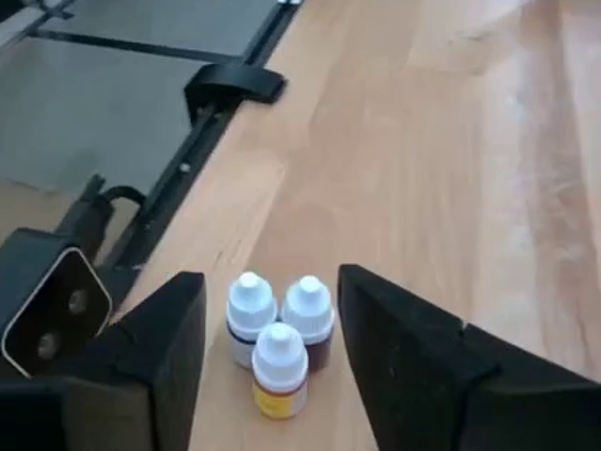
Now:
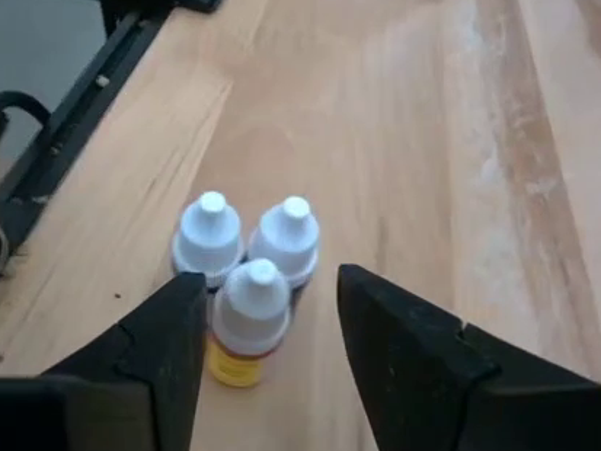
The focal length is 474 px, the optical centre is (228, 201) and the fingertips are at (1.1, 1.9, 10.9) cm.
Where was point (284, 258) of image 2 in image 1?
[304, 320]
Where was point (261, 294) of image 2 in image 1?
[284, 346]
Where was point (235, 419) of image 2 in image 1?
[272, 445]
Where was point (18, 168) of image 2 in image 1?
[121, 241]
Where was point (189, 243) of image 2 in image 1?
[235, 308]
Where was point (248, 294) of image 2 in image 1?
[275, 345]
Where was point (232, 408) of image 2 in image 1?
[270, 436]
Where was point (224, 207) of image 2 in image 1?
[259, 283]
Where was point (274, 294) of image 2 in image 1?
[293, 346]
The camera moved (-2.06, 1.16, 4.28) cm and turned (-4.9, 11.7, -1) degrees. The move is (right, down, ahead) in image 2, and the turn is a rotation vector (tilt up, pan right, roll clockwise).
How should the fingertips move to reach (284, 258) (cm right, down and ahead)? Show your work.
Match in image 1: (304, 320)
Lens distortion: small
With the camera's turn undone = (304, 320) rotated by (4.9, -11.7, 1) degrees = (204, 277)
Parallax in x = 204 - 284 = -80 px
Pixels from centre = 204 - 228 = -24 px
Depth = (focal length * move right - pixels from centre * move ahead) / parallax = (474 * (-2.06) - (-24) * 4.28) / (-80) = (-976.44 - (-102.72)) / (-80) = -873.72 / (-80) = 10.9 cm
Right of the camera = (x - centre x) * depth / focal length = (284 - 228) * 10.9 / 474 = 1.3 cm
Down from the camera = (y - centre y) * depth / focal length = (258 - 201) * 10.9 / 474 = 1.3 cm
From the fingertips = (right, down, depth) - fingertips = (1.3, 1.3, 10.9) - (1.1, 1.9, 10.9) = (0.2, -0.6, 0.0) cm
Between the fingers? yes
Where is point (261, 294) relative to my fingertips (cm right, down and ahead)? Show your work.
Match in image 1: (284, 346)
Lens distortion: small
With the camera's turn undone = (284, 346) rotated by (4.9, -11.7, 1) degrees = (184, 302)
Parallax in x = 184 - 261 = -77 px
Pixels from centre = 184 - 228 = -44 px
Depth = (focal length * move right - pixels from centre * move ahead) / parallax = (474 * (-2.06) - (-44) * 4.28) / (-77) = (-976.44 - (-188.32)) / (-77) = -788.12 / (-77) = 10.2 cm
Right of the camera = (x - centre x) * depth / focal length = (261 - 228) * 10.2 / 474 = 0.7 cm
Down from the camera = (y - centre y) * depth / focal length = (294 - 201) * 10.2 / 474 = 2.0 cm
From the fingertips = (right, down, depth) - fingertips = (0.7, 2.0, 10.2) - (1.1, 1.9, 10.9) = (-0.4, 0.1, -0.7) cm
Between the fingers? yes
